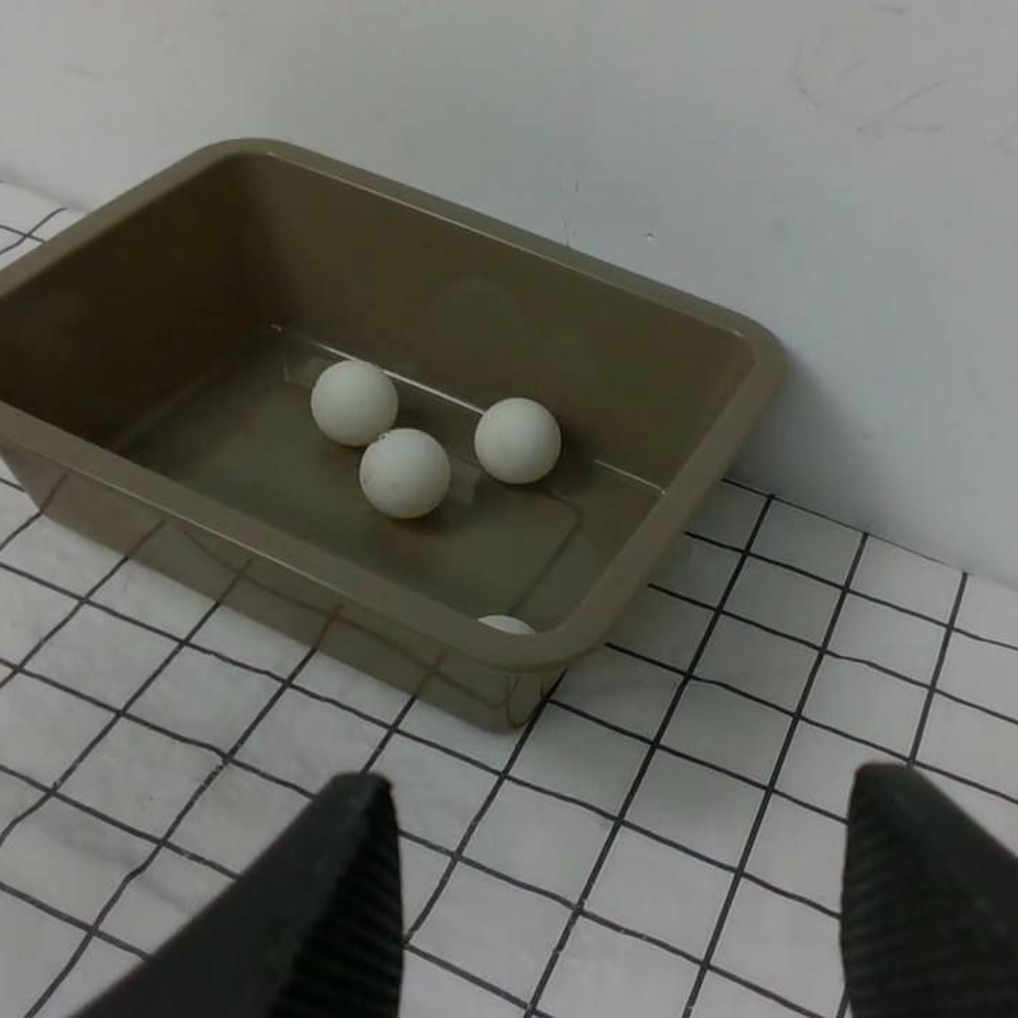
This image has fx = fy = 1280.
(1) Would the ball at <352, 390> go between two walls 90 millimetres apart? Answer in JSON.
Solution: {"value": true}
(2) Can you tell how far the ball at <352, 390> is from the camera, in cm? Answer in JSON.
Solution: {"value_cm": 59.0}
